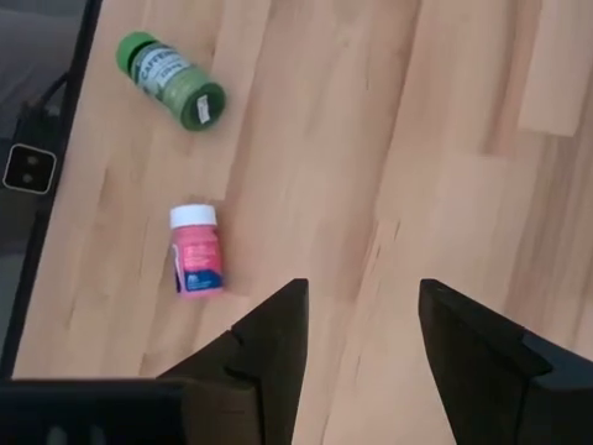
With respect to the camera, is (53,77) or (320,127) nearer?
(320,127)

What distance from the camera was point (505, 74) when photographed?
0.301 metres

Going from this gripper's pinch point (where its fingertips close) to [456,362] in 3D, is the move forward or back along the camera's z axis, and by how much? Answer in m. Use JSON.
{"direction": "back", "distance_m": 0.029}

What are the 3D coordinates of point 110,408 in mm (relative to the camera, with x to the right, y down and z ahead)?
(-16, 17, 37)

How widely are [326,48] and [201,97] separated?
11.7 centimetres

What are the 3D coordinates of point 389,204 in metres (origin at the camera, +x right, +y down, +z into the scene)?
(0.077, -0.015, 0.323)

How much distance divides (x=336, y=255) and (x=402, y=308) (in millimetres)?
68

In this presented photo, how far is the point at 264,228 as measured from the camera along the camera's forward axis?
0.358 m

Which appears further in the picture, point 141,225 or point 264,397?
point 141,225

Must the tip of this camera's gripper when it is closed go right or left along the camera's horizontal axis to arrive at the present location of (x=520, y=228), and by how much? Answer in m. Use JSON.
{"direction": "right", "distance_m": 0.150}

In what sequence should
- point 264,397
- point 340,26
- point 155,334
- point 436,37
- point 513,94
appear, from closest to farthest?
1. point 264,397
2. point 513,94
3. point 436,37
4. point 340,26
5. point 155,334

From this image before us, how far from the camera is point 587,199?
0.903 ft

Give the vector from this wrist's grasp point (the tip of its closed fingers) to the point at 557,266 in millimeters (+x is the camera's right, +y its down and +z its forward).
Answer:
(173, 13, 171)

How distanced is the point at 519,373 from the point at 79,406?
57 millimetres

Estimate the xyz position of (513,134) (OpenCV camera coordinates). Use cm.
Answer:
(16.8, -6.9, 29.6)

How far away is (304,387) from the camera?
1.098 feet

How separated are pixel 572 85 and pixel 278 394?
0.330m

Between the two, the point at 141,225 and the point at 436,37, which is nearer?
the point at 436,37

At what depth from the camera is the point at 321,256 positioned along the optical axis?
1.112ft

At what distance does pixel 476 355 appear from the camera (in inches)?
2.78

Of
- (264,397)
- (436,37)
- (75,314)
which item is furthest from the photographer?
(75,314)

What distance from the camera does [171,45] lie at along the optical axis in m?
0.408

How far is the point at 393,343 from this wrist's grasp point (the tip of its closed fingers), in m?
0.227

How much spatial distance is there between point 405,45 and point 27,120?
36.5 centimetres

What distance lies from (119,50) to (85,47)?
0.332 ft

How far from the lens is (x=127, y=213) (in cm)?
40.7

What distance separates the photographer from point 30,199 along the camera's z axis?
0.435 metres
